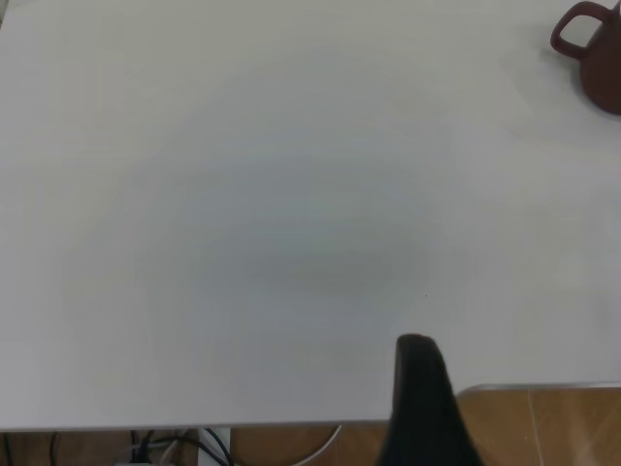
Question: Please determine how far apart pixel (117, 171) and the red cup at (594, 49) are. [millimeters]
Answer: That's roughly 454 millimeters.

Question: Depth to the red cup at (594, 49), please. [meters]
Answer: Estimated at 0.558 meters.

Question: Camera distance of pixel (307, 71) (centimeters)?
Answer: Around 59.4 centimeters.

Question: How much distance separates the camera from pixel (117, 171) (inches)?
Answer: 21.4 inches, roughly.

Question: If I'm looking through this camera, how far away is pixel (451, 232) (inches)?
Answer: The camera is 20.4 inches from pixel (451, 232).

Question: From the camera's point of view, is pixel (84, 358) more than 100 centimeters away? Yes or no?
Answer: No

